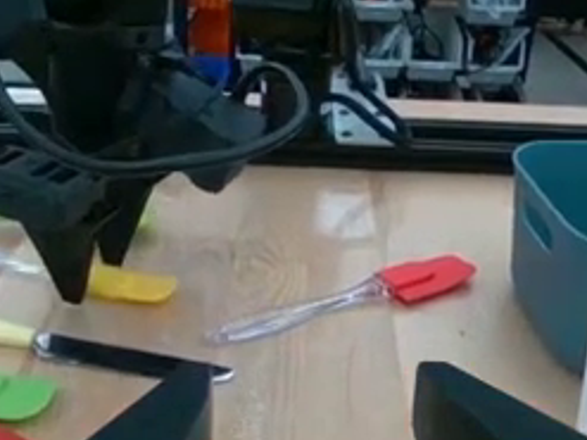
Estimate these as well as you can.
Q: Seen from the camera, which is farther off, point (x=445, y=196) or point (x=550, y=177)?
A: point (x=445, y=196)
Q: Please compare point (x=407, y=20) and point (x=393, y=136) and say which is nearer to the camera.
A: point (x=393, y=136)
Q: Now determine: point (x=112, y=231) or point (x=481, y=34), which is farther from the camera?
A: point (x=481, y=34)
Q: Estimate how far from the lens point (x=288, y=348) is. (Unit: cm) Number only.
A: 40.7
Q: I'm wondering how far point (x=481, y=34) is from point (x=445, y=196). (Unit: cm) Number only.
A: 165.5
